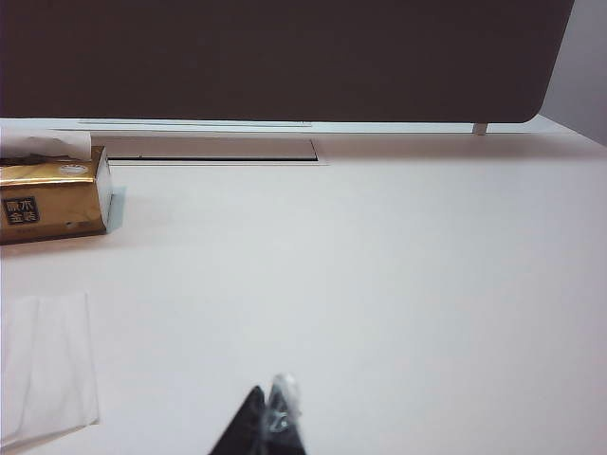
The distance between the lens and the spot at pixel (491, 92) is 73.6 cm.
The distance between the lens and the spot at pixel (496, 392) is 28.2 cm.
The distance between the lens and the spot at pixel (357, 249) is 42.7 cm.
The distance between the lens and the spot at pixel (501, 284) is 38.8 cm.
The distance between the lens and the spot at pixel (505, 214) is 51.2 cm.
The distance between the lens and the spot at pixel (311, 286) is 37.1 cm.
